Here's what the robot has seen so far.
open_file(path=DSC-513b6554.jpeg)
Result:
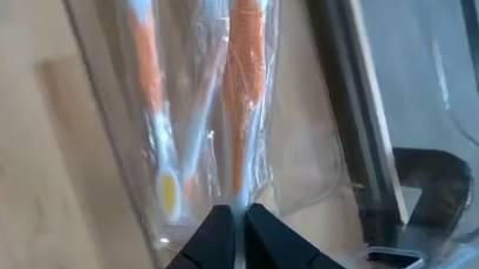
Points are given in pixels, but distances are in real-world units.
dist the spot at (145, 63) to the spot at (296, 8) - 113mm.
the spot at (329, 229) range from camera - 272mm.
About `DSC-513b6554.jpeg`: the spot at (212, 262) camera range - 68mm.
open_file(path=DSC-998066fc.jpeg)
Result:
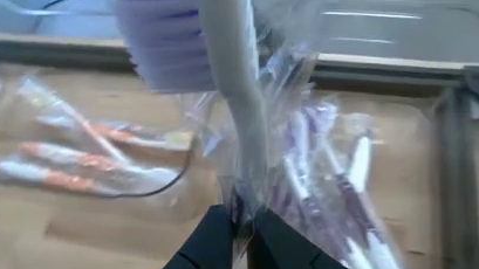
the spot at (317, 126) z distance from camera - 341mm.
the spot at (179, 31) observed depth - 86mm.
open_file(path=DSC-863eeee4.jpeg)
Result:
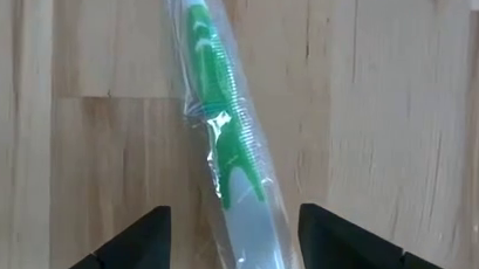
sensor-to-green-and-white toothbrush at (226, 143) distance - 113mm.
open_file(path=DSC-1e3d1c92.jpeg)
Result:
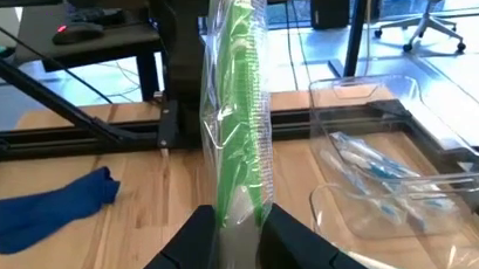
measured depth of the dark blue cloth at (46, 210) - 495mm.
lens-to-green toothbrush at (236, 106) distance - 90mm.
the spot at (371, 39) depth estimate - 3592mm.
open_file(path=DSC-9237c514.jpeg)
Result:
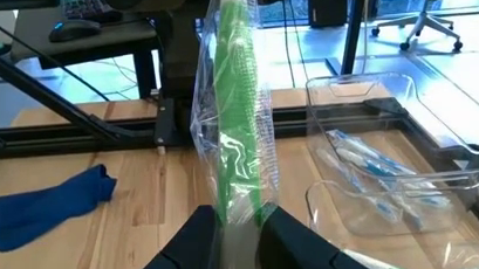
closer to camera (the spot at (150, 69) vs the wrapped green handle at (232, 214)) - The wrapped green handle at (232, 214).
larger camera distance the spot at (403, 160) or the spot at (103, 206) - The spot at (403, 160).
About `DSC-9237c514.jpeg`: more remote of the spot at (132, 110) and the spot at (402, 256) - The spot at (132, 110).
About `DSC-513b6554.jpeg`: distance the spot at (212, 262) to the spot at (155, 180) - 156mm.
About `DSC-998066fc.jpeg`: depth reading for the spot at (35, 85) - 362mm.
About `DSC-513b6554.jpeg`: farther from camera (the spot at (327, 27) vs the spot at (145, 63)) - The spot at (327, 27).
